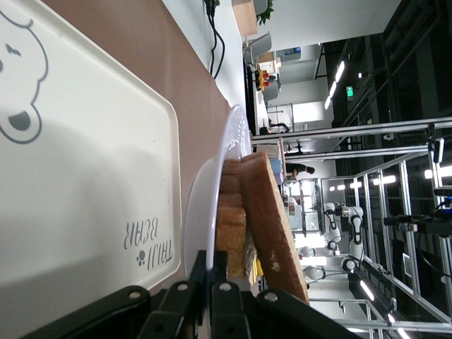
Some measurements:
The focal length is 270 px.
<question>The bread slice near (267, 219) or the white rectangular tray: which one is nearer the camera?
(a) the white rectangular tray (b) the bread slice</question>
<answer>(b) the bread slice</answer>
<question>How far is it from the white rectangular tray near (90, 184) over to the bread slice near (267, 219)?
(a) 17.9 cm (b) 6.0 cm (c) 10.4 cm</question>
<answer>(a) 17.9 cm</answer>
